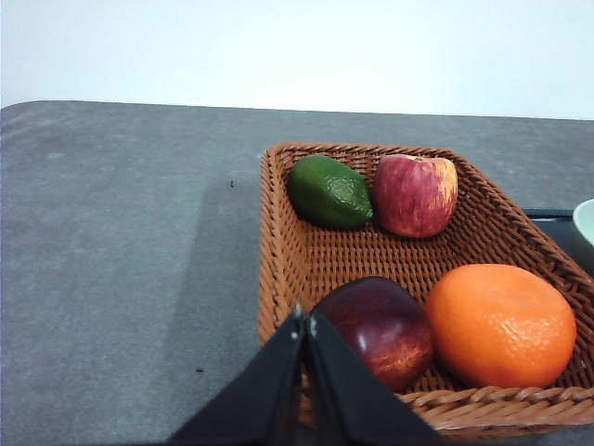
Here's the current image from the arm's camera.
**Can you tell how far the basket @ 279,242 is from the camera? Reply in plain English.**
Looking through the camera, the basket @ 279,242 is about 263 millimetres away.

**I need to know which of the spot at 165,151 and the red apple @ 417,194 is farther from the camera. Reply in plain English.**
Between the spot at 165,151 and the red apple @ 417,194, the greater distance from the camera belongs to the spot at 165,151.

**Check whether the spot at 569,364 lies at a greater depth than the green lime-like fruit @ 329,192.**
No

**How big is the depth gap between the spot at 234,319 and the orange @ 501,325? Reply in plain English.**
Depth-wise, the spot at 234,319 exceeds the orange @ 501,325 by 83 millimetres.

